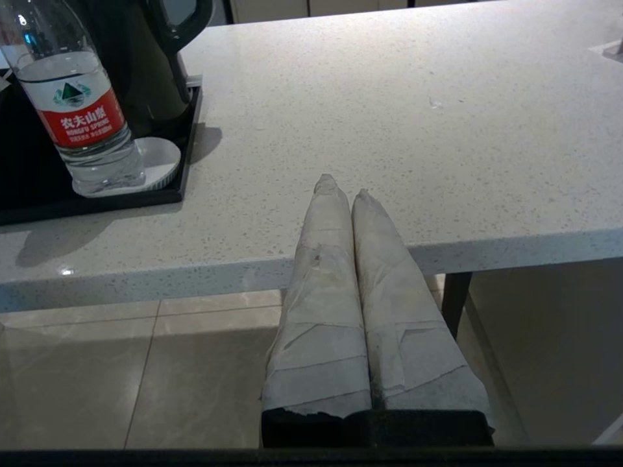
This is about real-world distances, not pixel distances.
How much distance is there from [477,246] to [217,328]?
3.447 feet

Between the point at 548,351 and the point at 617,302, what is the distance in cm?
25.8

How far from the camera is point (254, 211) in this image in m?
0.38

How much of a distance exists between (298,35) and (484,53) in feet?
0.92

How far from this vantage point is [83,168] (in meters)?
0.36

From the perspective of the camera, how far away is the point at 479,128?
452 millimetres

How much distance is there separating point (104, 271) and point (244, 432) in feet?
2.87

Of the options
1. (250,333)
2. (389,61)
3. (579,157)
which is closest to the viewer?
(579,157)

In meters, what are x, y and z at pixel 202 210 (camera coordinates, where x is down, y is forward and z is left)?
(-0.021, 0.379, 0.098)

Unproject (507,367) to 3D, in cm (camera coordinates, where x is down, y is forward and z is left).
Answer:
(33.9, 105.8, -49.7)

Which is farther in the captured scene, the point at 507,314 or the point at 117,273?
the point at 507,314

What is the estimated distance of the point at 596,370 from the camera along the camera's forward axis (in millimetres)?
726

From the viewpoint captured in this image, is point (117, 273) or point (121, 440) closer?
point (117, 273)

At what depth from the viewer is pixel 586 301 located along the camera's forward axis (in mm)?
725

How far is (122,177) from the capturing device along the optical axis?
37.1 centimetres

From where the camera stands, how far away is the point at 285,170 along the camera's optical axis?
0.42m

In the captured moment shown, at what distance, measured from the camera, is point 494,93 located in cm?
50.5

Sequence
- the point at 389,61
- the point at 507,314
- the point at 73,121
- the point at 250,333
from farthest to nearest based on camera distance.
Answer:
the point at 250,333
the point at 507,314
the point at 389,61
the point at 73,121

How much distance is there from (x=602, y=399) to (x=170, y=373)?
1020 mm

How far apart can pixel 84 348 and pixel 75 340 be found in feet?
0.15

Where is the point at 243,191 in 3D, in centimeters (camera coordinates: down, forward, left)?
(-4.0, 39.7, 6.4)

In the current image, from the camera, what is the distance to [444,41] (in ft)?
2.02

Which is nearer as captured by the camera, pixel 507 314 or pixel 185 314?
pixel 507 314
